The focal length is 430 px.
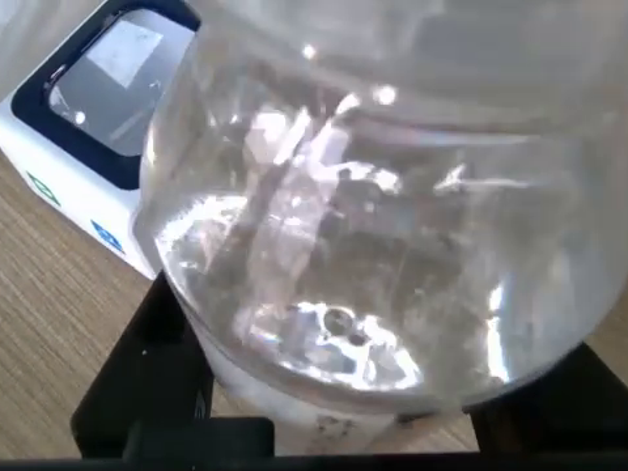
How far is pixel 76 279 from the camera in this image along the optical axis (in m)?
0.207

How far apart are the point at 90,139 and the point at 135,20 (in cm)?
6.6

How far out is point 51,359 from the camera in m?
0.189

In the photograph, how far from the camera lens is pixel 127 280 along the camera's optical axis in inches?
8.20

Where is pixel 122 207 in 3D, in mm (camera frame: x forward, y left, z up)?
(165, 76, 11)

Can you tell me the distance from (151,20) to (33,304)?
14.9cm

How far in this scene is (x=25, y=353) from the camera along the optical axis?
0.190 m

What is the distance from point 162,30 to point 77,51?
0.130ft

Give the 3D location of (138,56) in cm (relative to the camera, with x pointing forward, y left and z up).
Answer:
(19.1, 8.1, 8.2)

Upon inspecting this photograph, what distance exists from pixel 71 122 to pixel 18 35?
89mm

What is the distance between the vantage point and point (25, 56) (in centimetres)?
22.2

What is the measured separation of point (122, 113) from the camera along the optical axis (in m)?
0.181

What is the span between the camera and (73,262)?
211 millimetres

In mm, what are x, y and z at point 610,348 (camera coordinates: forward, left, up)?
(205, -137, -52)

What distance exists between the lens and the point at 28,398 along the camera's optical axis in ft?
0.595

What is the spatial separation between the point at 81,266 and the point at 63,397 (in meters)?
0.063

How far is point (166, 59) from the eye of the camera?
0.628 feet
